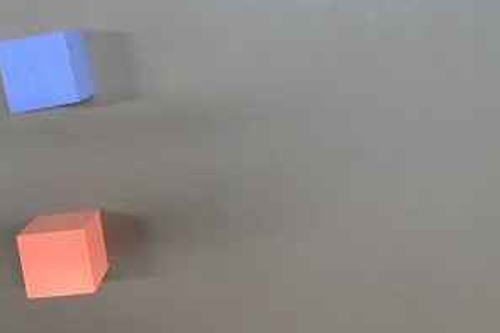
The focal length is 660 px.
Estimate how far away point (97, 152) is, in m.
0.622
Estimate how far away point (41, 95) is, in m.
0.546
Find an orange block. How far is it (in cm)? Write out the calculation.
Position in the image: (61, 253)
Edge pixels: (19, 260), (107, 250)
Size in pixels = sqrt((107 - 19)^2 + (260 - 250)^2) = 89 px
Physical size ≈ 7.9 cm
Depth = focal length * physical size / size in pixels = 660 * 7.9 / 89 = 58.6 cm
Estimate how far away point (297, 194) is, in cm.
62.9
